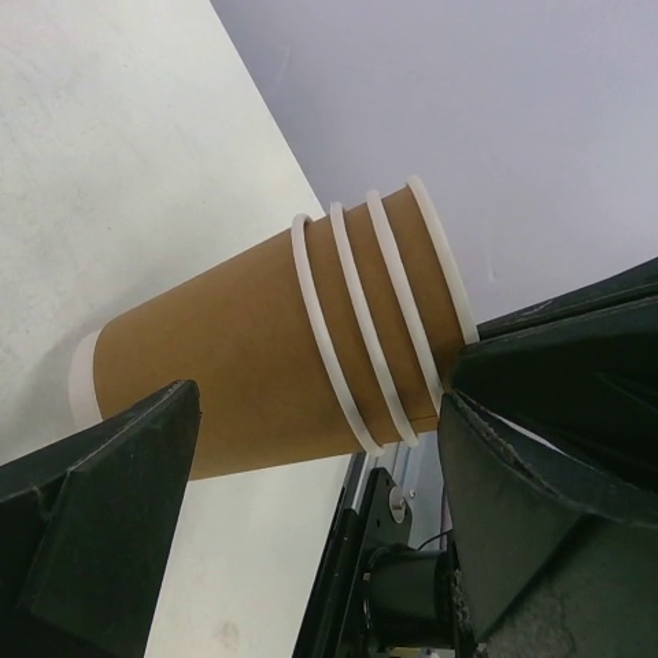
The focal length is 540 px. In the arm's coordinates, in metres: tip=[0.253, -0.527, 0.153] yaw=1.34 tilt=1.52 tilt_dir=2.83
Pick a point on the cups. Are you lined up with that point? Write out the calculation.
Cups: at (254, 350)
Spot straight below the gripper: (316, 397)
Offset right in the image ≈ -0.010 m
Offset up in the image ≈ 0.015 m
Image right, in the arm's axes = (cos(yaw), sin(yaw)) = (cos(1.34), sin(1.34)) = (0.229, 0.973)
Image up, in the arm's axes = (-sin(yaw), cos(yaw)) = (-0.973, 0.229)
Move = offset right × image right + offset up × image up = -0.010 × (0.229, 0.973) + 0.015 × (-0.973, 0.229) = (-0.017, -0.006) m
Target = tip + move = (0.253, -0.527) + (-0.017, -0.006) = (0.236, -0.533) m
Length of the move = √((-0.017)² + (-0.006)²) = 0.018 m
Lined up (within 0.02 m)? 0.018 < 0.02, so yes
